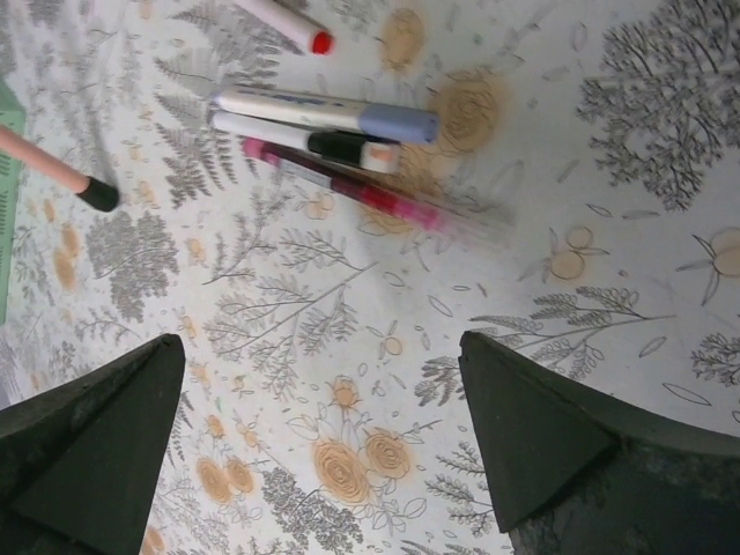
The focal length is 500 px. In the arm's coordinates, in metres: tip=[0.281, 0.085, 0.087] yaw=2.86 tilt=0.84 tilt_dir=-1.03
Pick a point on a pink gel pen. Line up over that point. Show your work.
Pink gel pen: pixel (433, 219)
Spot straight below the gripper: (450, 274)
Error right in the image ≈ -0.007 m
Error up in the image ≈ 0.024 m
Image right, in the arm's axes = (cos(yaw), sin(yaw)) = (cos(2.86), sin(2.86)) = (-0.961, 0.278)
Image up, in the arm's axes = (-sin(yaw), cos(yaw)) = (-0.278, -0.961)
Move = error right · image right + error up · image up = -0.007 · (-0.961, 0.278) + 0.024 · (-0.278, -0.961) = (0.000, -0.025) m
Goal = tip + move = (0.281, 0.085) + (0.000, -0.025) = (0.281, 0.060) m
Length of the move = √(0.000² + (-0.025)²) = 0.025 m
Lined up already (within 0.02 m)? 0.025 ≥ 0.02, so no
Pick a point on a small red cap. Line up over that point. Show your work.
Small red cap: pixel (324, 39)
Spot straight below the gripper: (450, 274)
Error right in the image ≈ -0.062 m
Error up in the image ≈ 0.093 m
Image right, in the arm's axes = (cos(yaw), sin(yaw)) = (cos(2.86), sin(2.86)) = (-0.961, 0.278)
Image up, in the arm's axes = (-sin(yaw), cos(yaw)) = (-0.278, -0.961)
Move = error right · image right + error up · image up = -0.062 · (-0.961, 0.278) + 0.093 · (-0.278, -0.961) = (0.034, -0.107) m
Goal = tip + move = (0.281, 0.085) + (0.034, -0.107) = (0.315, -0.022) m
Length of the move = √(0.034² + (-0.107)²) = 0.112 m
Lined up already (within 0.02 m)? 0.112 ≥ 0.02, so no
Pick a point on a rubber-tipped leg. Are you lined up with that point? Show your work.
Rubber-tipped leg: pixel (100, 195)
Spot straight below the gripper: (450, 274)
Error right in the image ≈ -0.257 m
Error up in the image ≈ 0.009 m
Image right, in the arm's axes = (cos(yaw), sin(yaw)) = (cos(2.86), sin(2.86)) = (-0.961, 0.278)
Image up, in the arm's axes = (-sin(yaw), cos(yaw)) = (-0.278, -0.961)
Move = error right · image right + error up · image up = -0.257 · (-0.961, 0.278) + 0.009 · (-0.278, -0.961) = (0.244, -0.080) m
Goal = tip + move = (0.281, 0.085) + (0.244, -0.080) = (0.525, 0.005) m
Length of the move = √(0.244² + (-0.080)²) = 0.257 m
Lined up (within 0.02 m)? 0.257 ≥ 0.02, so no
